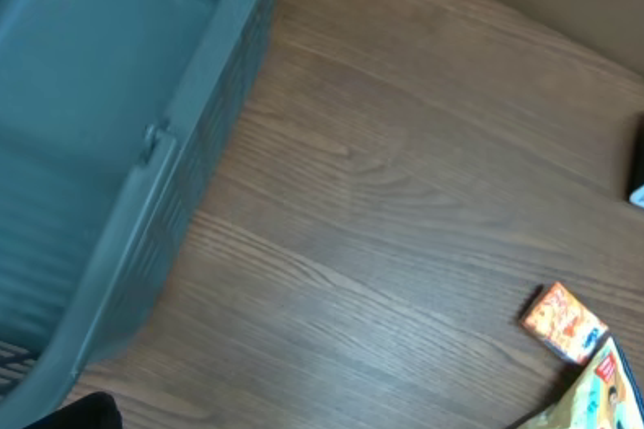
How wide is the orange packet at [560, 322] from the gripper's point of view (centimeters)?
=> About 7.5 centimeters
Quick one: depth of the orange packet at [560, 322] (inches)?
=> About 20.8 inches
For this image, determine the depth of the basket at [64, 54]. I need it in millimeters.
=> About 483 millimeters
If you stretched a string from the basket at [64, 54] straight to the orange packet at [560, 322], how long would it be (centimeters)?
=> About 53.4 centimeters
